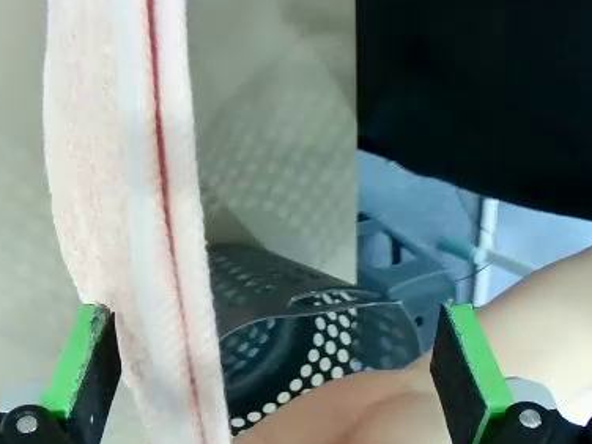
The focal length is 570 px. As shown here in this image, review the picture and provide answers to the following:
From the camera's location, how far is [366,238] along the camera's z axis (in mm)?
1685

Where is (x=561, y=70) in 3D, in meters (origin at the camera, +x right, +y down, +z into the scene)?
(0.206, -0.112, 0.395)

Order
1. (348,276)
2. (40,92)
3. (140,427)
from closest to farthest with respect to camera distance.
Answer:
1. (40,92)
2. (140,427)
3. (348,276)

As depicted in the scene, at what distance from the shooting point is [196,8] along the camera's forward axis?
51.0 centimetres

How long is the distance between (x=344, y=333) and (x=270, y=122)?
0.763 feet

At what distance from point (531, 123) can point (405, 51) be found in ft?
0.528

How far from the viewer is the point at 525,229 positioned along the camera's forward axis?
2223 mm

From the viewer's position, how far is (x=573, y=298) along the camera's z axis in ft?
1.217

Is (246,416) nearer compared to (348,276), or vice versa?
(246,416)

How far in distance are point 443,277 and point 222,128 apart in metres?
1.004

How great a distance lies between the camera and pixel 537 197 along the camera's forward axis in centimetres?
49.4

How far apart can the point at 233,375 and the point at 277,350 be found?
0.193 ft

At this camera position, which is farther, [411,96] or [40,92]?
[411,96]

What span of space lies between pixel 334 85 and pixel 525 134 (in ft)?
0.746

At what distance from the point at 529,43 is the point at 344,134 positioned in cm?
25.6

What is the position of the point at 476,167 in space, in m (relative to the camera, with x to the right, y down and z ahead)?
(0.177, -0.051, 0.538)

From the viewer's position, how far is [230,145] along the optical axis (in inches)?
22.25

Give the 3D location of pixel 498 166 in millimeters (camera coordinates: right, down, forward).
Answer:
(190, -49, 509)

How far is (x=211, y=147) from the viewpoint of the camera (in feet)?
1.824

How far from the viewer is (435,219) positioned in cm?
195.1

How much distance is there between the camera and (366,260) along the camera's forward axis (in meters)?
1.658

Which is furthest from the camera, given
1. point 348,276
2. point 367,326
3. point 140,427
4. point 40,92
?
point 348,276

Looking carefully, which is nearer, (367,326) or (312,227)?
(367,326)
